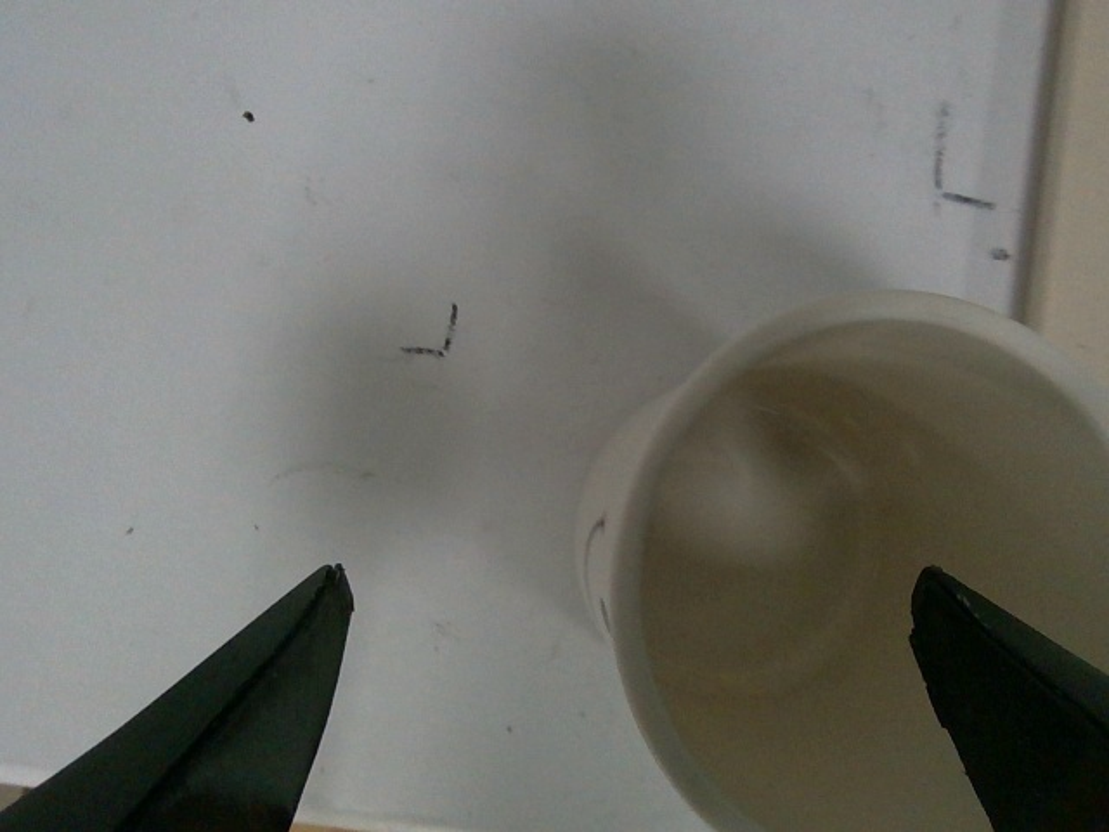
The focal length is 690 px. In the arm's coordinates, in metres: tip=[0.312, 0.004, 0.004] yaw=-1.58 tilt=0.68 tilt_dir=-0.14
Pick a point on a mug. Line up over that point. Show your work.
Mug: pixel (832, 574)
Where the gripper would land: (614, 571)
Error right in the picture ≈ 0.075 m
Error up in the picture ≈ -0.005 m
Picture right, in the arm's axes = (cos(yaw), sin(yaw)) = (cos(-1.58), sin(-1.58)) = (-0.009, -1.000)
Picture up, in the arm's axes = (-sin(yaw), cos(yaw)) = (1.000, -0.009)
Move = error right × picture right + error up × picture up = 0.075 × (-0.009, -1.000) + (-0.005) × (1.000, -0.009) = (-0.006, -0.075) m
Target = tip + move = (0.312, 0.004) + (-0.006, -0.075) = (0.306, -0.071) m
Length of the move = √((-0.006)² + (-0.075)²) = 0.075 m
Already lined up (within 0.02 m)? 0.075 ≥ 0.02, so no
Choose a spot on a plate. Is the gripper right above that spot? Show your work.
Plate: pixel (763, 503)
Where the gripper would land: (614, 571)
Error right in the picture ≈ 0.056 m
Error up in the picture ≈ 0.014 m
Picture right, in the arm's axes = (cos(yaw), sin(yaw)) = (cos(-1.58), sin(-1.58)) = (-0.009, -1.000)
Picture up, in the arm's axes = (-sin(yaw), cos(yaw)) = (1.000, -0.009)
Move = error right × picture right + error up × picture up = 0.056 × (-0.009, -1.000) + 0.014 × (1.000, -0.009) = (0.013, -0.056) m
Target = tip + move = (0.312, 0.004) + (0.013, -0.056) = (0.325, -0.052) m
Length of the move = √(0.013² + (-0.056)²) = 0.057 m
Lined up (within 0.02 m)? 0.057 ≥ 0.02, so no
